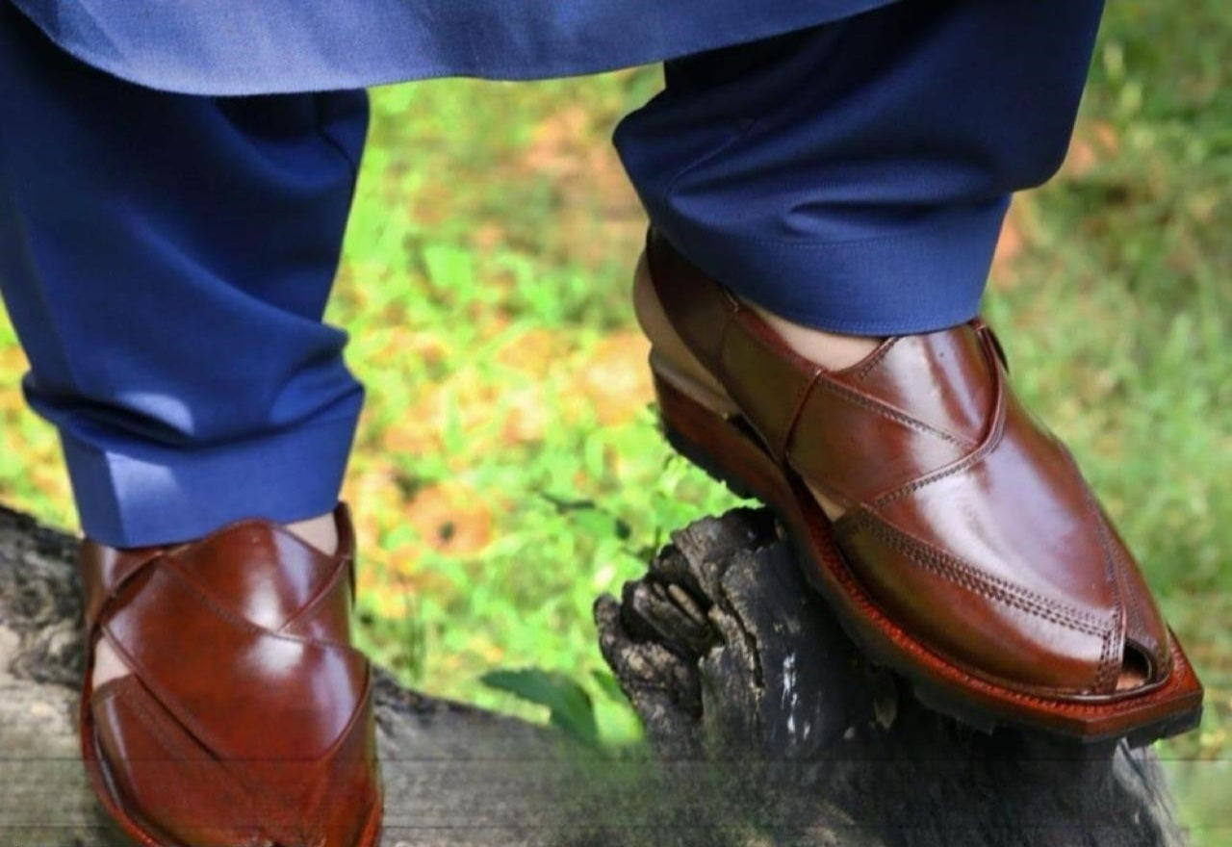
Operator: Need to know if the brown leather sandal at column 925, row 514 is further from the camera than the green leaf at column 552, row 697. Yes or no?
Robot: no
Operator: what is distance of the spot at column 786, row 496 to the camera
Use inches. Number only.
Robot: 35.7
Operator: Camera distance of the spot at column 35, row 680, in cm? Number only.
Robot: 100.2
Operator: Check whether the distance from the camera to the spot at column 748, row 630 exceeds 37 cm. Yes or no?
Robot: yes
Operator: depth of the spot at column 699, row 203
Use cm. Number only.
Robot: 86.0
